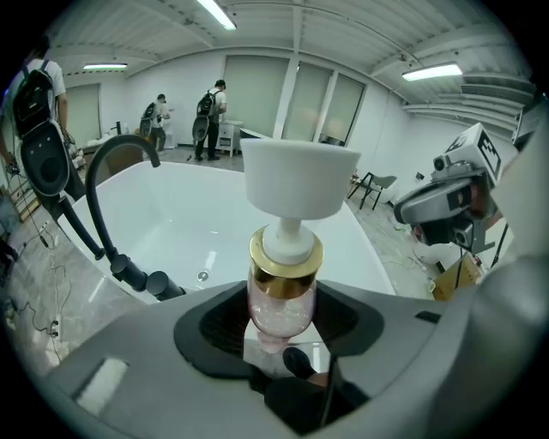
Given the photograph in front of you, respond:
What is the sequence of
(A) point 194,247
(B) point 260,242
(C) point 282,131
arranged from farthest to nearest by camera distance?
(C) point 282,131
(A) point 194,247
(B) point 260,242

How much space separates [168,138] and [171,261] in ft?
12.633

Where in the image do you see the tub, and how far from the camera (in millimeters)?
[184, 227], 855 millimeters

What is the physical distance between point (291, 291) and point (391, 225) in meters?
3.148

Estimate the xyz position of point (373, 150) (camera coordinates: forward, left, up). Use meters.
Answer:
(2.730, -2.585, 1.809)

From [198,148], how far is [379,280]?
3207mm

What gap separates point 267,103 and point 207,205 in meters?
3.219

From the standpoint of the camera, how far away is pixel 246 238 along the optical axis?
2.992 ft

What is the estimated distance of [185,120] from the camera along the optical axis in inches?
99.69

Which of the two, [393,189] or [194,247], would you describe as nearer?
[194,247]

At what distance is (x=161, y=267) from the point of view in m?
0.615

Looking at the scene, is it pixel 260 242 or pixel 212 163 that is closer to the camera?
pixel 260 242

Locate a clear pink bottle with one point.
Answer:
(281, 302)

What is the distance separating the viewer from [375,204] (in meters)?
2.416

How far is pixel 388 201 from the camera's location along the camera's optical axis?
9.702 ft

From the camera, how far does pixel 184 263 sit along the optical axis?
68.6cm

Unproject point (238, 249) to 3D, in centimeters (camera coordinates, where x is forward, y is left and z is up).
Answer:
(86.5, 25.7, -21.3)

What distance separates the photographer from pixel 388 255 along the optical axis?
1502 millimetres

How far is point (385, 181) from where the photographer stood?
1843mm
